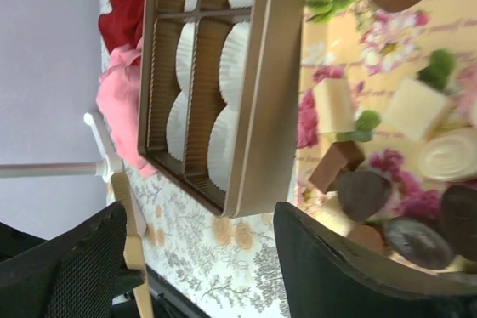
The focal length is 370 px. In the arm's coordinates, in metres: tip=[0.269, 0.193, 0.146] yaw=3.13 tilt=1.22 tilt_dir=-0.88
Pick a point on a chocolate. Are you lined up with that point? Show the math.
Chocolate: pixel (363, 185)
Where the gripper would land if lowered straight down: (391, 187)
Error right in the image ≈ -0.016 m
Error up in the image ≈ 0.000 m
Image right, in the arm's axes = (cos(yaw), sin(yaw)) = (cos(3.13), sin(3.13)) = (-1.000, 0.012)
Image up, in the arm's axes = (-sin(yaw), cos(yaw)) = (-0.012, -1.000)
Move = error right × image right + error up × image up = -0.016 × (-1.000, 0.012) + 0.000 × (-0.012, -1.000) = (0.016, 0.000) m
New position = tip + move = (0.269, 0.193) + (0.016, 0.000) = (0.285, 0.193) m
Length of the move = √(0.016² + 0.000²) = 0.016 m
Lined up (within 0.02 m)? 0.016 < 0.02, so yes
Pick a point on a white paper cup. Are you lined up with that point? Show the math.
White paper cup: pixel (233, 58)
Where the gripper would land if lowered straight down: (391, 187)
Error right in the image ≈ -0.165 m
Error up in the image ≈ 0.103 m
Image right, in the arm's axes = (cos(yaw), sin(yaw)) = (cos(3.13), sin(3.13)) = (-1.000, 0.012)
Image up, in the arm's axes = (-sin(yaw), cos(yaw)) = (-0.012, -1.000)
Move = error right × image right + error up × image up = -0.165 × (-1.000, 0.012) + 0.103 × (-0.012, -1.000) = (0.164, -0.105) m
New position = tip + move = (0.269, 0.193) + (0.164, -0.105) = (0.433, 0.088) m
Length of the move = √(0.164² + (-0.105)²) = 0.195 m
Lined up (within 0.02 m)? 0.195 ≥ 0.02, so no
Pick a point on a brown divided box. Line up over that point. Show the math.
Brown divided box: pixel (261, 172)
Where the gripper would land if lowered straight down: (391, 187)
Error right in the image ≈ -0.100 m
Error up in the image ≈ 0.002 m
Image right, in the arm's axes = (cos(yaw), sin(yaw)) = (cos(3.13), sin(3.13)) = (-1.000, 0.012)
Image up, in the arm's axes = (-sin(yaw), cos(yaw)) = (-0.012, -1.000)
Move = error right × image right + error up × image up = -0.100 × (-1.000, 0.012) + 0.002 × (-0.012, -1.000) = (0.100, -0.003) m
New position = tip + move = (0.269, 0.193) + (0.100, -0.003) = (0.369, 0.190) m
Length of the move = √(0.100² + (-0.003)²) = 0.100 m
Lined up before moving (within 0.02 m)? 0.100 ≥ 0.02, so no
